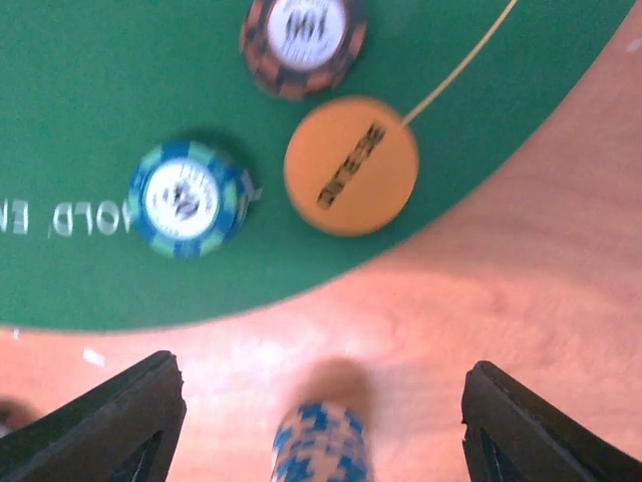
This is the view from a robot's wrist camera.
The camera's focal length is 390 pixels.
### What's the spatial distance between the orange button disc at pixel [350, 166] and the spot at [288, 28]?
0.052 meters

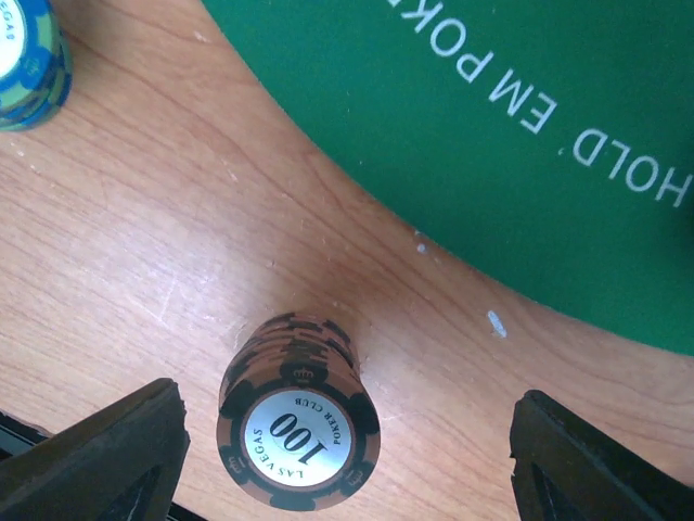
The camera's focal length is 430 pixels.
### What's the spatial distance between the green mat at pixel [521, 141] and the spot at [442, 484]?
0.118 meters

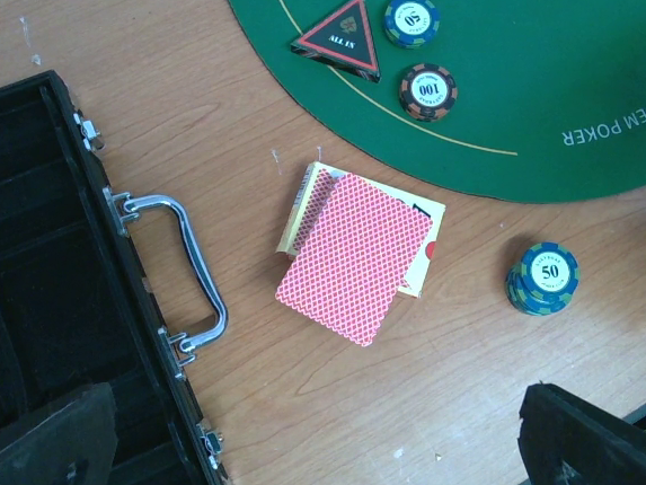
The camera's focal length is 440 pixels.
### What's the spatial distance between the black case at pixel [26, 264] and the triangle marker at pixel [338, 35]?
0.262 meters

